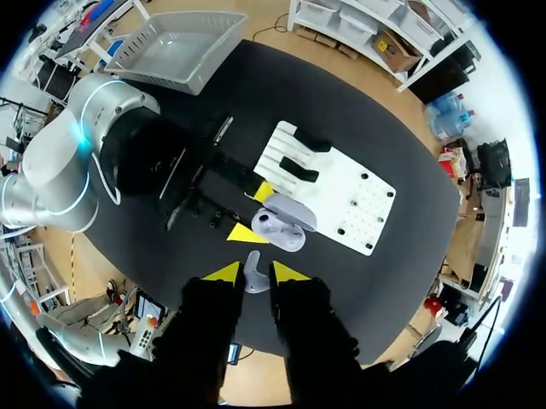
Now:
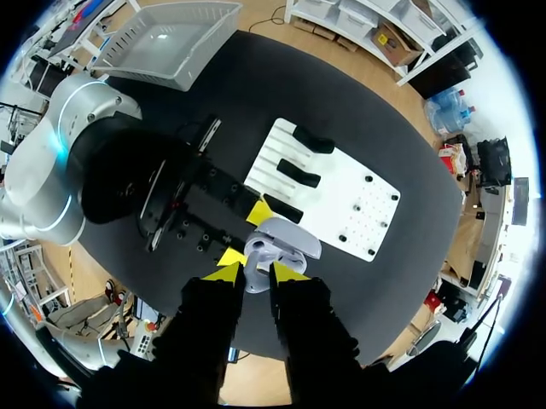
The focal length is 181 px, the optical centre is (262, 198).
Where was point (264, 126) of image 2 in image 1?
[268, 127]
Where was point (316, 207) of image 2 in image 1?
[316, 201]
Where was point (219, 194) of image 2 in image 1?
[231, 176]
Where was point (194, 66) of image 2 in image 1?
[205, 72]
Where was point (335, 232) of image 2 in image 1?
[334, 225]
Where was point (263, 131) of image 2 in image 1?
[267, 132]
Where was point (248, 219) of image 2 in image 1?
[255, 197]
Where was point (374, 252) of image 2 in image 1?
[372, 246]
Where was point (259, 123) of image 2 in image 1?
[264, 125]
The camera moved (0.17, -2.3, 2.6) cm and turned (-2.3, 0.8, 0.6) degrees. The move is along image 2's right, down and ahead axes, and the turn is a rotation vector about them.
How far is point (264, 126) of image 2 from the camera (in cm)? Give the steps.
Match in image 1: (268, 127)
Lens distortion: small
Corrected for the turn = (268, 127) rotated by (2.3, -0.8, -0.6) degrees = (265, 118)
Shift in y = 118 − 126 = -8 px, too small to triangulate
Depth ≈ 29.5 cm
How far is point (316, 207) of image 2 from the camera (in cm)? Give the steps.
Match in image 1: (316, 201)
Lens distortion: small
Corrected for the turn = (316, 201) rotated by (2.3, -0.8, -0.6) degrees = (313, 193)
Shift in y = 193 − 207 = -14 px
Pixels from centre = 193 − 198 = -5 px
Depth = (focal length × move down − pixels from centre × move ahead) ÷ shift = (181 × (-2.3) − (-5) × 2.6) ÷ (-14) = (-416.3 − (-13)) ÷ (-14) = -403.3 ÷ (-14) = 28.8 cm
